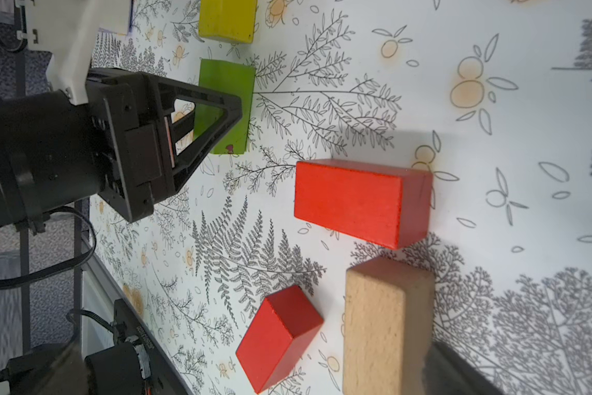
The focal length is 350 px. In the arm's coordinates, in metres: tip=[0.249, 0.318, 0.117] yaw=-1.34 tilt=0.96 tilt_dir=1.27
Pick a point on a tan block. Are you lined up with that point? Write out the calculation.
Tan block: at (390, 289)
Where the gripper would land if it went straight down: (403, 288)
Gap right in the picture ≈ -0.004 m
Gap up in the picture ≈ 0.000 m
Picture right, in the arm's axes = (cos(yaw), sin(yaw)) = (cos(-1.34), sin(-1.34)) = (0.229, -0.973)
Picture up, in the arm's axes = (-sin(yaw), cos(yaw)) = (0.973, 0.229)
Move = gap right × picture right + gap up × picture up = -0.004 × (0.229, -0.973) + 0.000 × (0.973, 0.229) = (-0.001, 0.004) m
Target = tip + move = (0.249, 0.318) + (-0.001, 0.004) = (0.248, 0.322) m
Length of the move = √((-0.001)² + 0.004²) = 0.004 m
Lined up (within 0.02 m)? 0.004 < 0.02, so yes
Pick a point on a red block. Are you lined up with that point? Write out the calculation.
Red block: at (366, 201)
Where the gripper would land if it went straight down: (403, 288)
Gap right in the picture ≈ -0.016 m
Gap up in the picture ≈ 0.033 m
Picture right, in the arm's axes = (cos(yaw), sin(yaw)) = (cos(-1.34), sin(-1.34)) = (0.229, -0.973)
Picture up, in the arm's axes = (-sin(yaw), cos(yaw)) = (0.973, 0.229)
Move = gap right × picture right + gap up × picture up = -0.016 × (0.229, -0.973) + 0.033 × (0.973, 0.229) = (0.028, 0.023) m
Target = tip + move = (0.249, 0.318) + (0.028, 0.023) = (0.277, 0.341) m
Length of the move = √(0.028² + 0.023²) = 0.036 m
Lined up (within 0.02 m)? 0.036 ≥ 0.02, so no
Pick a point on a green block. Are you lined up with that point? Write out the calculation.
Green block: at (228, 77)
Where the gripper would land if it went straight down: (403, 288)
Gap right in the picture ≈ -0.126 m
Gap up in the picture ≈ 0.101 m
Picture right, in the arm's axes = (cos(yaw), sin(yaw)) = (cos(-1.34), sin(-1.34)) = (0.229, -0.973)
Picture up, in the arm's axes = (-sin(yaw), cos(yaw)) = (0.973, 0.229)
Move = gap right × picture right + gap up × picture up = -0.126 × (0.229, -0.973) + 0.101 × (0.973, 0.229) = (0.069, 0.146) m
Target = tip + move = (0.249, 0.318) + (0.069, 0.146) = (0.318, 0.464) m
Length of the move = √(0.069² + 0.146²) = 0.161 m
Lined up (within 0.02 m)? 0.161 ≥ 0.02, so no
